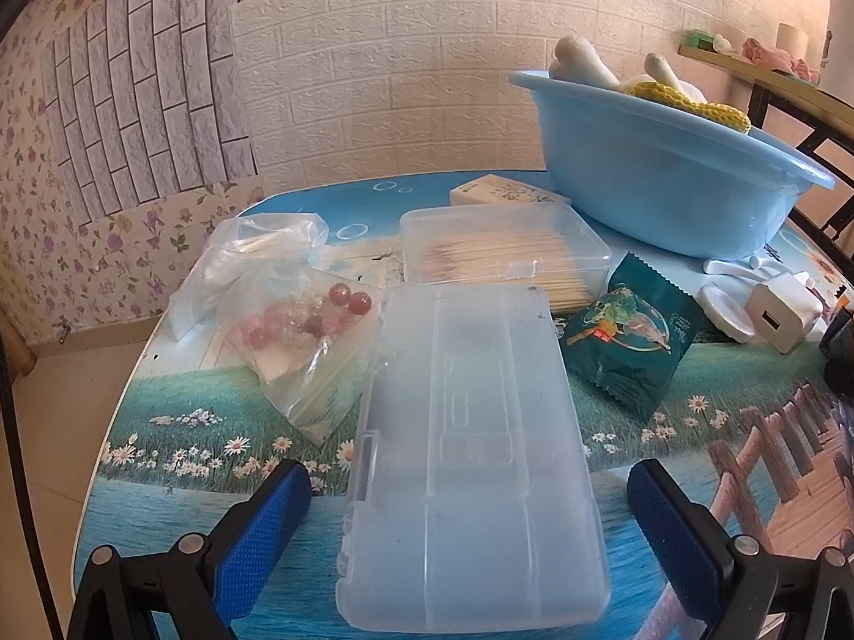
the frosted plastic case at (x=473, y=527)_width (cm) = 5.7
